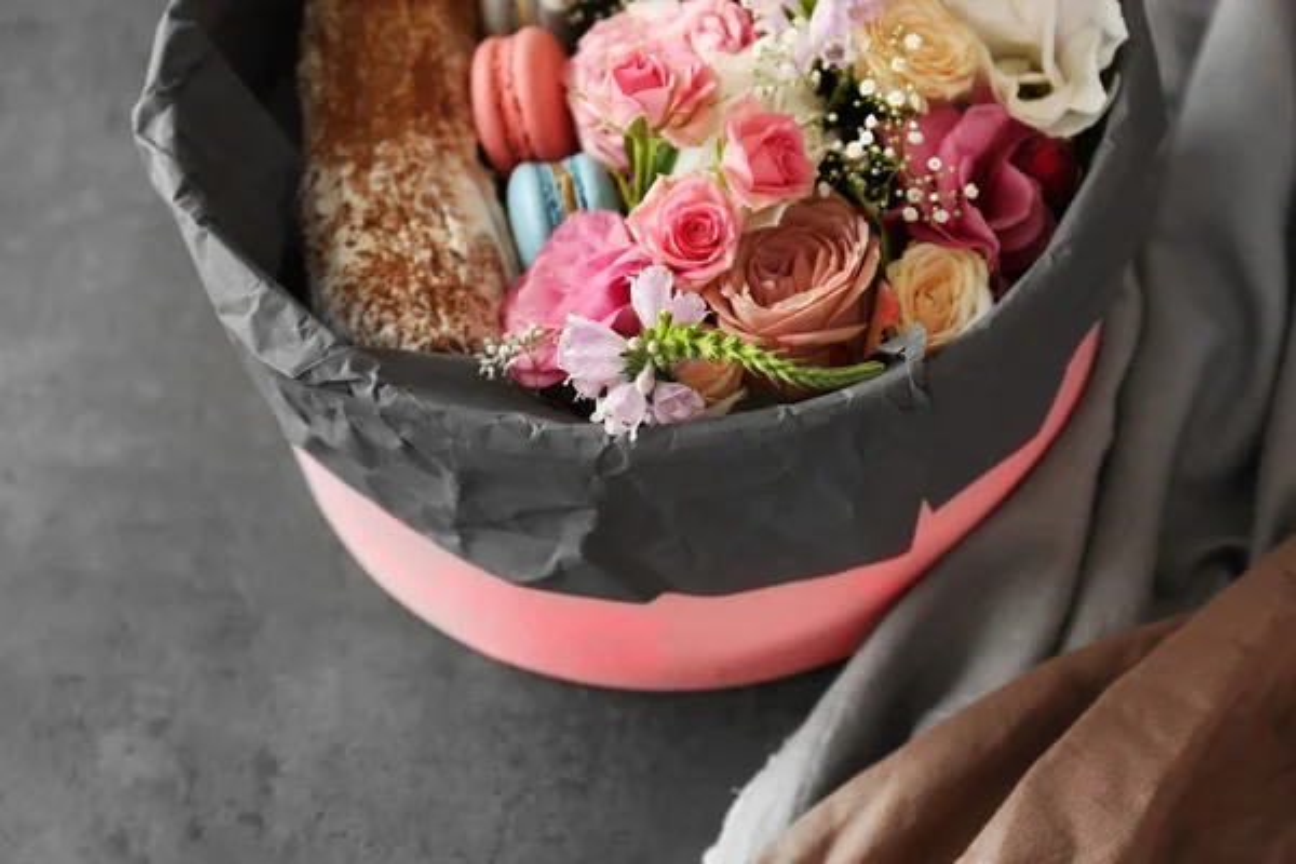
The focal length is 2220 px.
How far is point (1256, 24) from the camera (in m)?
0.75
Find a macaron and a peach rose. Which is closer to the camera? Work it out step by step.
Macaron: at (521, 100), depth ≈ 71.9 cm
Peach rose: at (802, 281), depth ≈ 63.6 cm
Depths: 63.6 < 71.9
Closer: peach rose
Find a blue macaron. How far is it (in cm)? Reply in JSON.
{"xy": [554, 199], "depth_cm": 70.1}
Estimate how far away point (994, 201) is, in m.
0.67
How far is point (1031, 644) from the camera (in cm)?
68.7
